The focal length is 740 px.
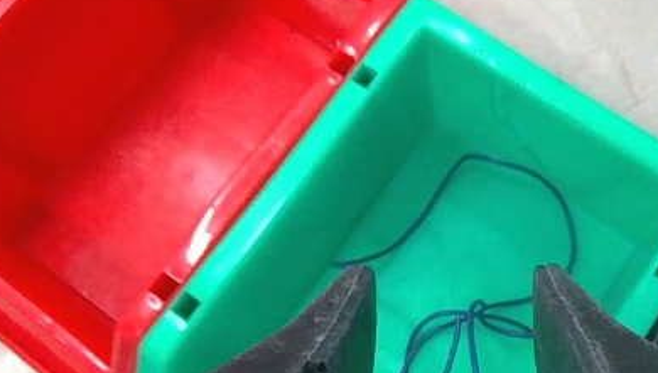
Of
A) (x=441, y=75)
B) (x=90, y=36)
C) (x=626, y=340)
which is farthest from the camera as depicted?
(x=90, y=36)

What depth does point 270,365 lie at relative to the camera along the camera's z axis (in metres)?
0.095

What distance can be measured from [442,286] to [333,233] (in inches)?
1.94

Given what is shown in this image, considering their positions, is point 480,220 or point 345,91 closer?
point 345,91

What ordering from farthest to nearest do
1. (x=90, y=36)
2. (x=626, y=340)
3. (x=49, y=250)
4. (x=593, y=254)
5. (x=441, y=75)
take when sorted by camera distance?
(x=49, y=250) > (x=90, y=36) > (x=593, y=254) > (x=441, y=75) > (x=626, y=340)

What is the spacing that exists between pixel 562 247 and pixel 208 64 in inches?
6.85

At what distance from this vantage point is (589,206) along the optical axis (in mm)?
274

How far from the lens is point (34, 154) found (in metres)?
0.319

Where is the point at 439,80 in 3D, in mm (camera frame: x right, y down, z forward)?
(41, -38, 263)

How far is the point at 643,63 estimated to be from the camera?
30.2 cm

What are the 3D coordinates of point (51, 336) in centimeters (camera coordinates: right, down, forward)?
(-9.3, 5.2, 27.0)

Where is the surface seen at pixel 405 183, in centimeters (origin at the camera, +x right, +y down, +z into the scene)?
(3.3, -0.1, 30.3)

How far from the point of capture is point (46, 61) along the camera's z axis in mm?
296

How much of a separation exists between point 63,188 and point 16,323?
74mm

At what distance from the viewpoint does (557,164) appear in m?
0.258

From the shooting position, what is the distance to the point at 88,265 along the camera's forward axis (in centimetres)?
32.3

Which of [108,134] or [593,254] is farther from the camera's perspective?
[108,134]

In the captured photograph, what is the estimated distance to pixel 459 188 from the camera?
0.298m

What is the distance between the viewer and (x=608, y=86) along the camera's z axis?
0.302 m

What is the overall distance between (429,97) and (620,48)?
9.6 centimetres

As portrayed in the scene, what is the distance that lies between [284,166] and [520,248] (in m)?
0.109

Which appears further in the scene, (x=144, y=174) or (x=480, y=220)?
(x=144, y=174)

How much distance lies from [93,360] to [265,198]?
0.289 ft
